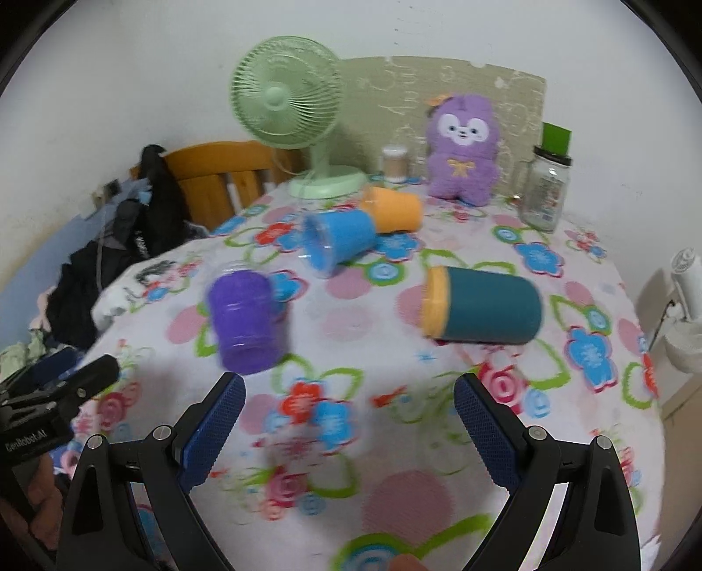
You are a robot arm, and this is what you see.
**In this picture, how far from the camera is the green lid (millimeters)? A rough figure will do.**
269 mm

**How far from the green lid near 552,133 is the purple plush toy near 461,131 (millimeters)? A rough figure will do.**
165 mm

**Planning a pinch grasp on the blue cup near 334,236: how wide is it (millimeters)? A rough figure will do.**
59 mm

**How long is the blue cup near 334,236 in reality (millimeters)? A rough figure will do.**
92 mm

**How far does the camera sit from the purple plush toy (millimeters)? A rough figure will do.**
380 mm

